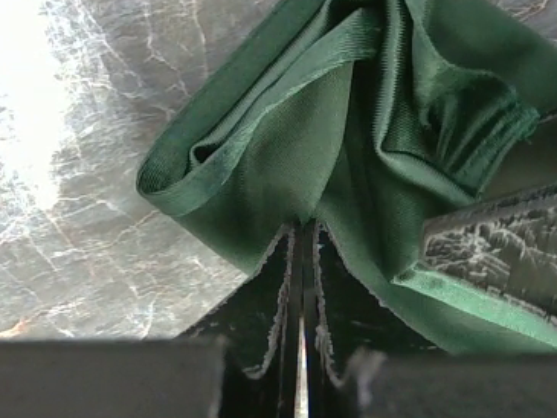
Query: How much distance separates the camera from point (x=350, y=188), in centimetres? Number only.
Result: 14.9
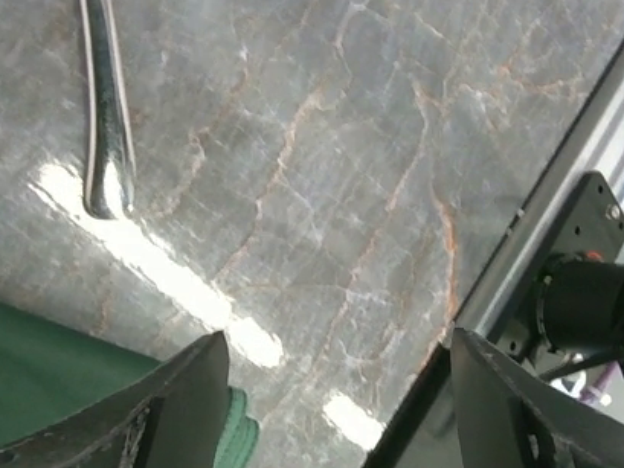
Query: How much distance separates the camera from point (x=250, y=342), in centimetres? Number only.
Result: 29.0
